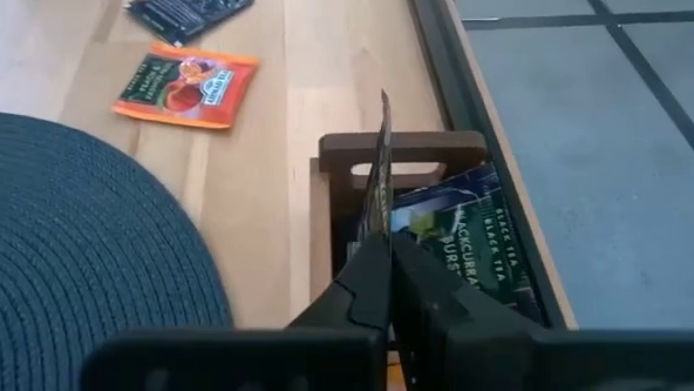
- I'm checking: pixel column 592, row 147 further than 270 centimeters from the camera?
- No.
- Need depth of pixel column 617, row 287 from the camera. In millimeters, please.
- 1022 millimeters.
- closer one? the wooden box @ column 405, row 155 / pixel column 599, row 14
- The wooden box @ column 405, row 155.
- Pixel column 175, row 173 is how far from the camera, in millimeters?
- 215 millimeters.
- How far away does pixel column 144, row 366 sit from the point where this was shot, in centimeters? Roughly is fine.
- 3 centimeters.
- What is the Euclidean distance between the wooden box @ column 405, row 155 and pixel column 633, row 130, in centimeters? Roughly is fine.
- 153 centimeters.
